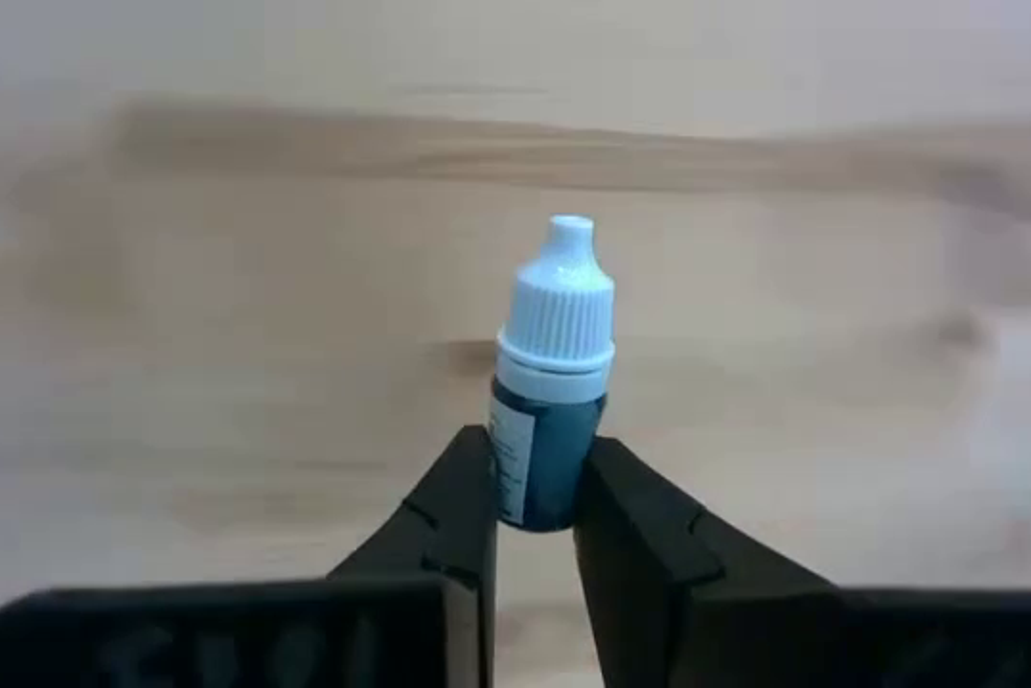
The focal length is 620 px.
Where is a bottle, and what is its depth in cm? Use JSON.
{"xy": [552, 342], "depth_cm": 8.6}
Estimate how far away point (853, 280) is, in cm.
16.8
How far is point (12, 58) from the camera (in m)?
0.102
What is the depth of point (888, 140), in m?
0.162
